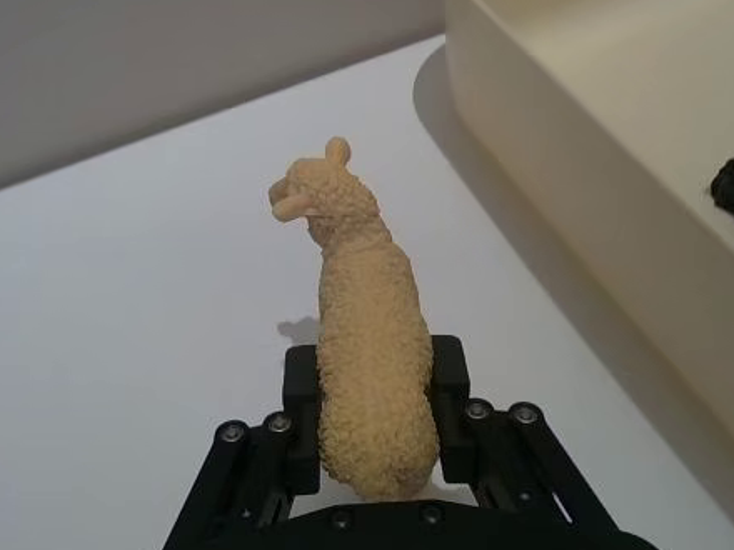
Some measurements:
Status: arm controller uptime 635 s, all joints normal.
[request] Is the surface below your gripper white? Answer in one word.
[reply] Yes
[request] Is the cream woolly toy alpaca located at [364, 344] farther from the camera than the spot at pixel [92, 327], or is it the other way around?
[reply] spot at pixel [92, 327]
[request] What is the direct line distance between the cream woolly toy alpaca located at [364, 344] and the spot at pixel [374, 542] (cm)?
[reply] 5.8
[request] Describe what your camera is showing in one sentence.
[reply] A black gripper has its jaws around a cream woolly toy alpaca above a white surface, with part of a cream-coloured box or tray on the right.
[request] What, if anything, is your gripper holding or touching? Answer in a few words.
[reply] A cream toy alpaca
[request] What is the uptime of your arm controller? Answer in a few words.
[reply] 635 s
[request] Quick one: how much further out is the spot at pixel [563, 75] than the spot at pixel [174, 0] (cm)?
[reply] 4.1
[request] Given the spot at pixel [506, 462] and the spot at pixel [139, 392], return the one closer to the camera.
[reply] spot at pixel [506, 462]
